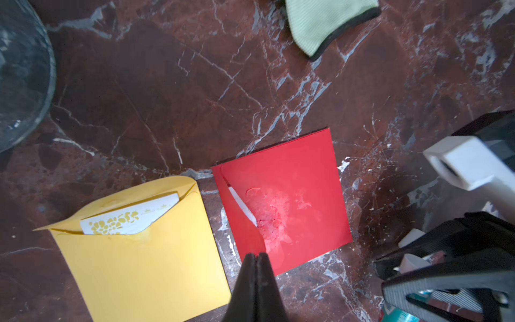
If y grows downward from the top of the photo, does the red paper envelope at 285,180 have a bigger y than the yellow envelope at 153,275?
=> no
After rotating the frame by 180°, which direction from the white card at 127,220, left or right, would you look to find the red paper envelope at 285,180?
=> left
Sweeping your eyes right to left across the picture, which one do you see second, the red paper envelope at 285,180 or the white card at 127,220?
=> the white card
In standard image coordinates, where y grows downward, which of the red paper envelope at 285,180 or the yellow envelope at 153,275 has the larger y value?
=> the yellow envelope
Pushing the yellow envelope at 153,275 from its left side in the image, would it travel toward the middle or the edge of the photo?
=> the middle
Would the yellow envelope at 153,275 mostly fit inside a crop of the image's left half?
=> yes
